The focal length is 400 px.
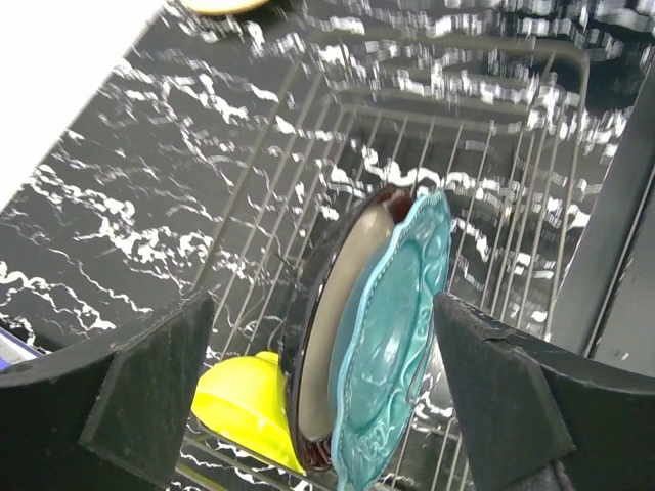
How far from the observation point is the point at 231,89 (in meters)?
0.554

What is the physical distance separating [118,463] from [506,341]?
3.60 inches

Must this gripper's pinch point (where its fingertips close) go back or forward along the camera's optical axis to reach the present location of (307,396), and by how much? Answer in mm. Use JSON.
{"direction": "forward", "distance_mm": 63}

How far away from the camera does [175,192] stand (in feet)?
1.674

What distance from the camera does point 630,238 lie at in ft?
1.198

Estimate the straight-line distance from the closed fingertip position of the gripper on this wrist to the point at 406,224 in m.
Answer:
0.081

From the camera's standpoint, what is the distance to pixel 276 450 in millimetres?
295

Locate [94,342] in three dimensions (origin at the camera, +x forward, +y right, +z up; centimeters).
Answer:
(9.3, -5.5, -2.2)

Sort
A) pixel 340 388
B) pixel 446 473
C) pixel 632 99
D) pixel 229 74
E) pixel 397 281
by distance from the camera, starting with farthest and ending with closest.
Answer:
pixel 229 74 > pixel 632 99 > pixel 446 473 > pixel 397 281 > pixel 340 388

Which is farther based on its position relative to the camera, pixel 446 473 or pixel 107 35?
pixel 107 35

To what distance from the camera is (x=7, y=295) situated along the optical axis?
51.5 centimetres

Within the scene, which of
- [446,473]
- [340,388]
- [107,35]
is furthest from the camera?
[107,35]

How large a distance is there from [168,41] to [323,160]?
0.367 metres

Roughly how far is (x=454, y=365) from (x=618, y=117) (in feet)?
1.384

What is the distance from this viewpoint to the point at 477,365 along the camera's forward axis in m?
0.107

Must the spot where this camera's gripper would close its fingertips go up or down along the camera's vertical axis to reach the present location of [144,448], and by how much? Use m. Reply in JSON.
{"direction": "down", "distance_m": 0.028}

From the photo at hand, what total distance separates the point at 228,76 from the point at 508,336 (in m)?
0.568

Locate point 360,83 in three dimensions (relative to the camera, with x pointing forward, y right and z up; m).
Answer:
(0.504, 0.040, 0.210)

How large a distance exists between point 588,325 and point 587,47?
318 mm

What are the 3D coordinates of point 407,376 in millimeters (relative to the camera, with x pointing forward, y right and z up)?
(333, 66, -107)

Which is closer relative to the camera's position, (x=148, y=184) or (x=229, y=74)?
(x=148, y=184)

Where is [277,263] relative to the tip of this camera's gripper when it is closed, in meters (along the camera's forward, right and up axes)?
(0.291, -0.054, 0.004)

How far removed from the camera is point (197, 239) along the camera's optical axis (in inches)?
18.74

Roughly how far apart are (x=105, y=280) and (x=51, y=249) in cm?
11.1

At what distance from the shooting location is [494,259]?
1.269ft

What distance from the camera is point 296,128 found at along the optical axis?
500mm

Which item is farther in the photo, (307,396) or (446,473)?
(446,473)
